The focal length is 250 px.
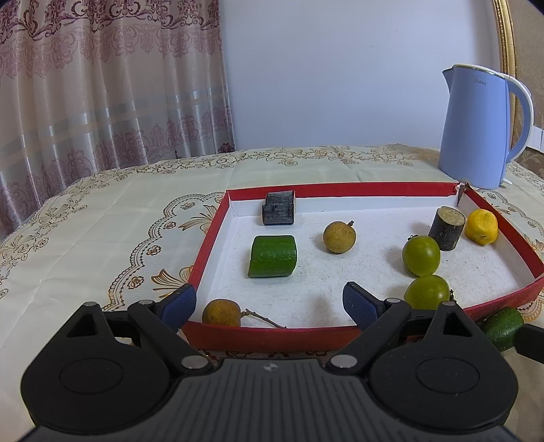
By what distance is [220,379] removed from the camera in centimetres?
5.3

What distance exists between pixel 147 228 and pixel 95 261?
8.2cm

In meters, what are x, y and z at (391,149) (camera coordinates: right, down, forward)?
(0.295, -0.186, 0.553)

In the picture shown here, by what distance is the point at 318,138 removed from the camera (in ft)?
3.701

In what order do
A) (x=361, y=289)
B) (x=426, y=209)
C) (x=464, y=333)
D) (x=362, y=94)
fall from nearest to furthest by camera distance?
(x=464, y=333) → (x=361, y=289) → (x=426, y=209) → (x=362, y=94)

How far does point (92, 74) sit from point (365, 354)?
0.991 meters

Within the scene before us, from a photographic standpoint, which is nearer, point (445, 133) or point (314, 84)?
point (445, 133)

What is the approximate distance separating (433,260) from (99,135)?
0.946 meters

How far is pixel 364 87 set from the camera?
92.2 centimetres

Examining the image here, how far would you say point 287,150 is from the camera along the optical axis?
53.8 centimetres

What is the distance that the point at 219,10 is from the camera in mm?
916

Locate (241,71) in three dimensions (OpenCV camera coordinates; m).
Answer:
(-0.142, -0.755, 1.078)

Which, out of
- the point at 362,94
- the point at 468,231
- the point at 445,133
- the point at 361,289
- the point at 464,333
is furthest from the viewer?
the point at 362,94

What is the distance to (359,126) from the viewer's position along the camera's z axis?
1026 millimetres

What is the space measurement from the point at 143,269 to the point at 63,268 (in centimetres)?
12.6

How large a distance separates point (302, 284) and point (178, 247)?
0.142 meters

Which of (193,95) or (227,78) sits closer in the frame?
(193,95)

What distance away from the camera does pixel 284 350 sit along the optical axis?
14.4 cm

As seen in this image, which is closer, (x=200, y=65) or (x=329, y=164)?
(x=329, y=164)

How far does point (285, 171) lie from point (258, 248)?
264mm

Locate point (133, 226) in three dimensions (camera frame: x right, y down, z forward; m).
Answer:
(-0.184, 0.002, 0.308)

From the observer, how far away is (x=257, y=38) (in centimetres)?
96.1

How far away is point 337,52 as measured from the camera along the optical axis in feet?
2.876
